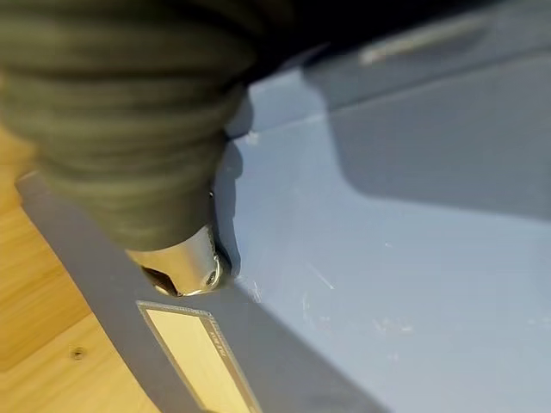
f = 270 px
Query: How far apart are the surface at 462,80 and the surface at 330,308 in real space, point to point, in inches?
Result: About 3.4 in
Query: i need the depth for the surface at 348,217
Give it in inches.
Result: About 3.5 in
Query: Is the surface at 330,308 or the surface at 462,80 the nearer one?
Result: The surface at 462,80
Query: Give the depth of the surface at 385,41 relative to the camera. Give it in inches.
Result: About 2.8 in
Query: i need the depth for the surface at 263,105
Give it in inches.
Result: About 3.4 in
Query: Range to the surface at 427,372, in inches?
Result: About 4.3 in
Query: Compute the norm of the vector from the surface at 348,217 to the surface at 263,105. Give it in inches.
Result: About 1.8 in
